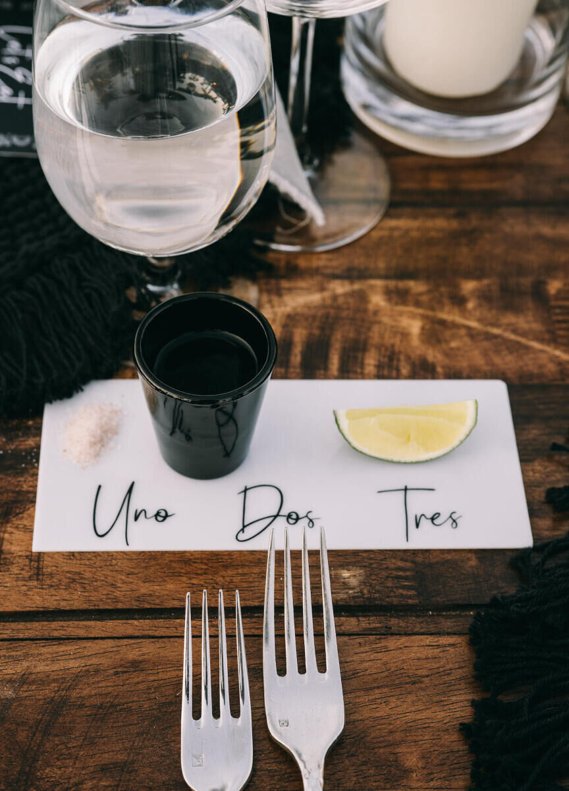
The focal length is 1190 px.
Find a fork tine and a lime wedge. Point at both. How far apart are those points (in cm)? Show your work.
Fork tine: at (307, 612), depth ≈ 38.6 cm
Lime wedge: at (407, 430), depth ≈ 43.0 cm
Offset across the image ≈ 6.8 cm
Depth offset = 43.0 - 38.6 = 4.4 cm
Total distance = √(offset across the image² + depth offset²) = √(6.8² + 4.4²) = 8.1 cm
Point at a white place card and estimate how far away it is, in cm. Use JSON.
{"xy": [285, 478], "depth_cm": 42.7}
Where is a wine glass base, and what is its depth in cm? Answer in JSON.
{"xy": [336, 198], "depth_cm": 50.2}
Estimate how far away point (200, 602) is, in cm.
39.9
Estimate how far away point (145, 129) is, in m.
0.371
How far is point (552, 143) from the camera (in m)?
0.529
